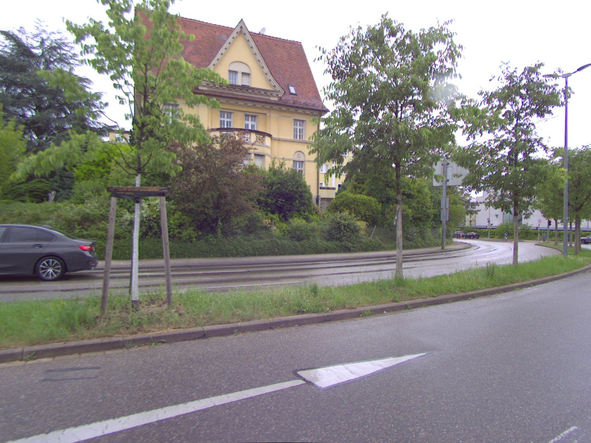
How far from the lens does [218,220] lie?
1770 centimetres

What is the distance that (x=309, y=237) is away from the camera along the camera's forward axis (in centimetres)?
2040

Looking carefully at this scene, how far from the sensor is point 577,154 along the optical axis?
1962 centimetres

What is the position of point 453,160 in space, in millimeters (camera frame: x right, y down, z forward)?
(6052, -2266, 14134)

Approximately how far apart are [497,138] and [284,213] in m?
13.3

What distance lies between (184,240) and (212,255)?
4.65 feet

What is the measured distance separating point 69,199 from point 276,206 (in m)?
11.1

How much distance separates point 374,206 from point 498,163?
655 inches

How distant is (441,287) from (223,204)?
11052mm

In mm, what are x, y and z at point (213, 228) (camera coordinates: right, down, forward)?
(-4113, 330, 18085)

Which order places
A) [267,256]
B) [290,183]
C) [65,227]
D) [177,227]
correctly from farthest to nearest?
[290,183] > [267,256] > [177,227] > [65,227]

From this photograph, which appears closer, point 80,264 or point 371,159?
point 371,159

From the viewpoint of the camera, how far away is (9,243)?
8.93m

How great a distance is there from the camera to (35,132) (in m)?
28.2

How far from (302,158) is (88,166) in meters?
16.2

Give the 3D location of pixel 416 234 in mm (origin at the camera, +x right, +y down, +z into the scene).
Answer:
(10018, 1066, 30645)

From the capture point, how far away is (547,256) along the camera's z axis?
15378mm

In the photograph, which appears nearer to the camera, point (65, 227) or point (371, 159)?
point (371, 159)

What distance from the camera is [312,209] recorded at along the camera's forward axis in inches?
976

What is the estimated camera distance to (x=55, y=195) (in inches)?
761

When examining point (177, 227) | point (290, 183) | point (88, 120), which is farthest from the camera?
point (290, 183)

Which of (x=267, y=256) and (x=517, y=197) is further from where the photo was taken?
(x=267, y=256)

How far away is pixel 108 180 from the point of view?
16031 mm
